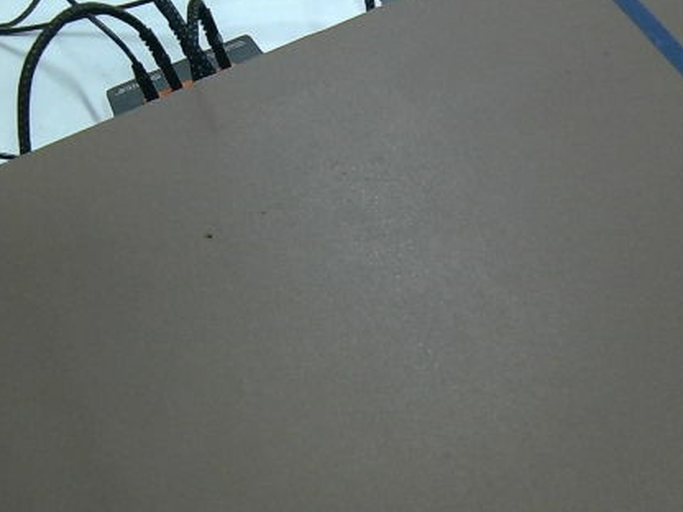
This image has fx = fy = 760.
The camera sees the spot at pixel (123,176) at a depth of 32.8 cm.
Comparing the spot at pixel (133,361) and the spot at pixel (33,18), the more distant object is the spot at pixel (33,18).
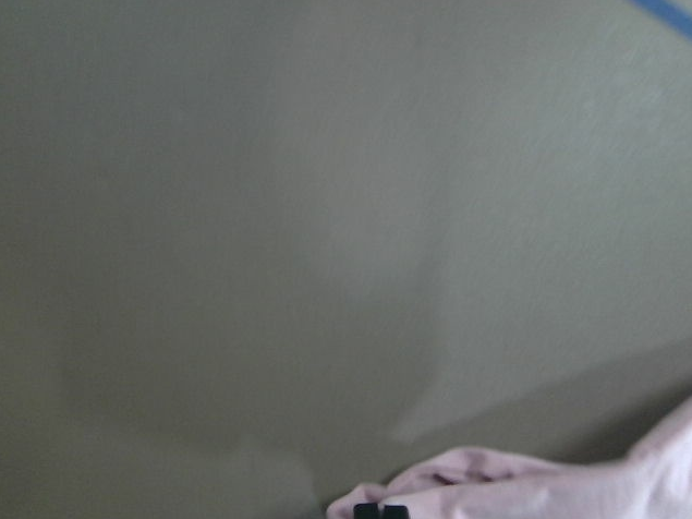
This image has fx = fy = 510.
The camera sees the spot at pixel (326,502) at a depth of 17.1 cm.
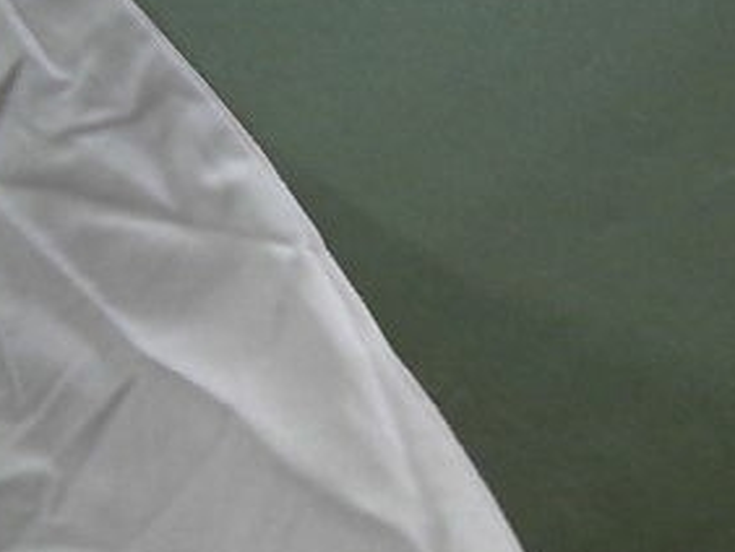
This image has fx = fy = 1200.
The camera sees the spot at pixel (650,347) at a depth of 24.7 cm.
